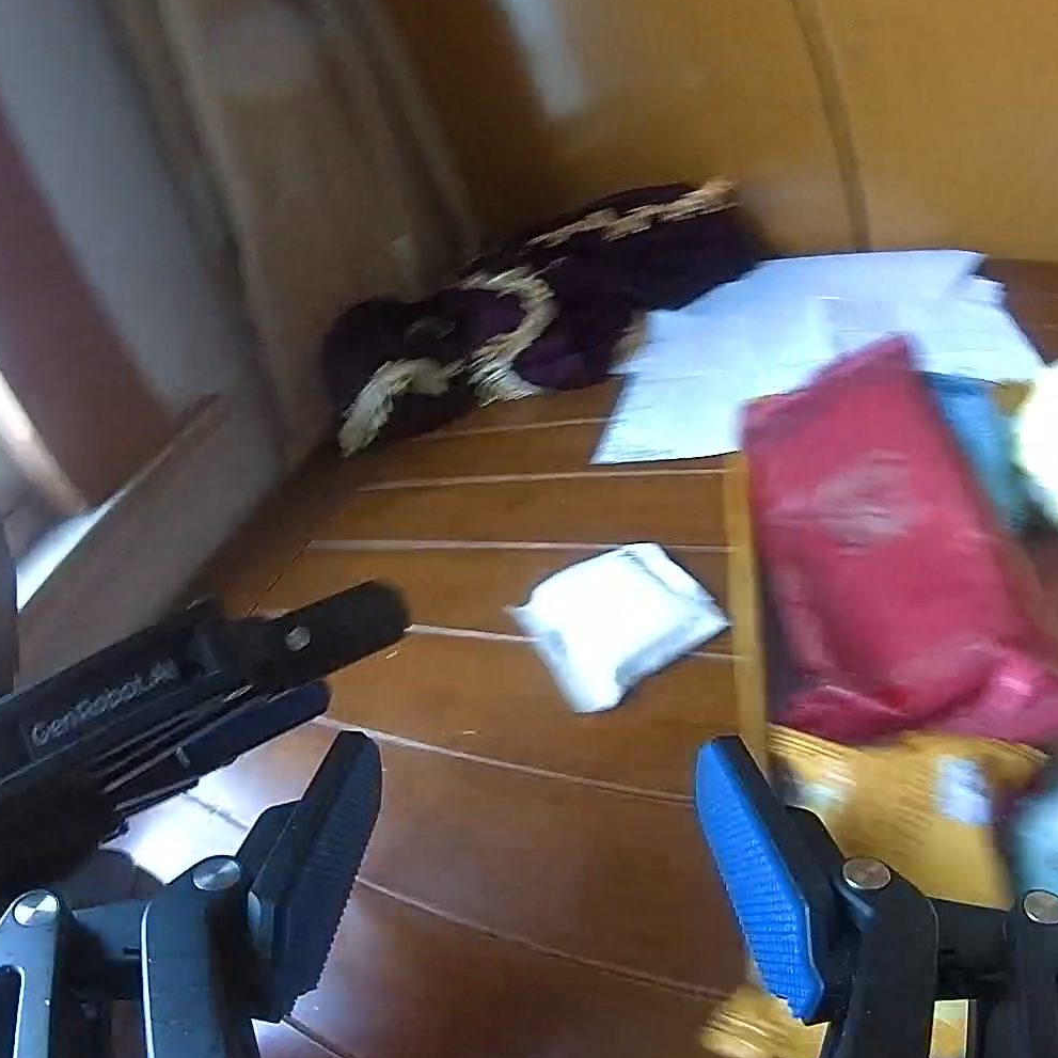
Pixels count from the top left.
> What's the white soft packet at x=624, y=613's width?
Around 74 mm
> Not the pixel distance, the real one: how far is the red bag at x=902, y=594 from the white soft packet at x=624, y=613?
Around 134 mm
